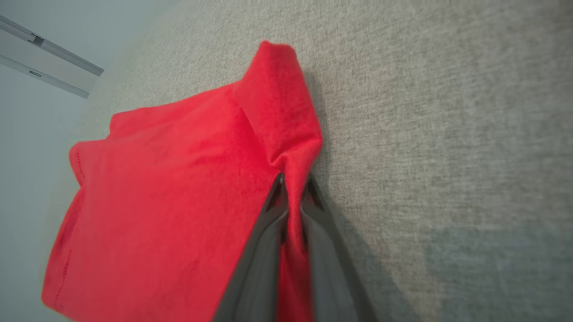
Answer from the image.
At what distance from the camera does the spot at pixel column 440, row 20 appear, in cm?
8.6 cm.
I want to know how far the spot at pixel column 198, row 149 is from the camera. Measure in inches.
5.4 in.
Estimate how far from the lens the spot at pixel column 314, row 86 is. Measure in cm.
11.1 cm.
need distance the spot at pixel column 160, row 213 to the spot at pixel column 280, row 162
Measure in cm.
9.2 cm.
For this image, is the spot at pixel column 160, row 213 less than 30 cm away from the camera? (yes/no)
Yes.
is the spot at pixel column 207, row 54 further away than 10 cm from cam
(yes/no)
Yes.
